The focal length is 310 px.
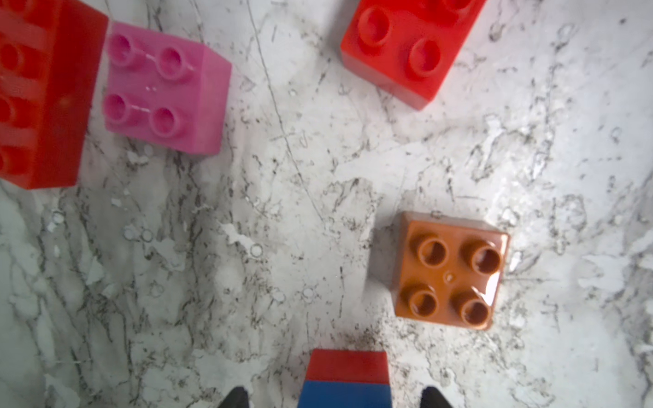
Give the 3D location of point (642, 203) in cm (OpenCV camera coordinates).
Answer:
(10.8, 0.0, 10.5)

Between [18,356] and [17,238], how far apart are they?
0.175 ft

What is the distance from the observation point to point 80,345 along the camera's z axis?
13.3cm

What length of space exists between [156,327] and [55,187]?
63 mm

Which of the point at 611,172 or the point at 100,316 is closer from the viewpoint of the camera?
the point at 611,172

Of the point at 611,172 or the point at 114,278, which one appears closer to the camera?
the point at 611,172

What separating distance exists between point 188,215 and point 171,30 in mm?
61

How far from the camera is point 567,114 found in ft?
0.340

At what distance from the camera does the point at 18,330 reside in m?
0.134

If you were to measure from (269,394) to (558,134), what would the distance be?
0.144 m

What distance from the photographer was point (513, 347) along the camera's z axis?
116 millimetres

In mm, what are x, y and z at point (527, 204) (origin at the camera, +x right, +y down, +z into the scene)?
(71, 0, 108)

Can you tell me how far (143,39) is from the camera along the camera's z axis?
0.095m

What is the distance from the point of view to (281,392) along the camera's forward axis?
0.127 metres

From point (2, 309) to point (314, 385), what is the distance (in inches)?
5.61

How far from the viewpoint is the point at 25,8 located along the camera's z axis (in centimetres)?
9.4

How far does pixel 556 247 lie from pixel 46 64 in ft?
0.589

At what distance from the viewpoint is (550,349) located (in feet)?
0.376

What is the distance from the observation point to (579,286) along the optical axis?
11.1 centimetres

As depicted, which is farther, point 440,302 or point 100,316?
point 100,316

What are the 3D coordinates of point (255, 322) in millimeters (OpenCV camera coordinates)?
(-29, 46, 124)
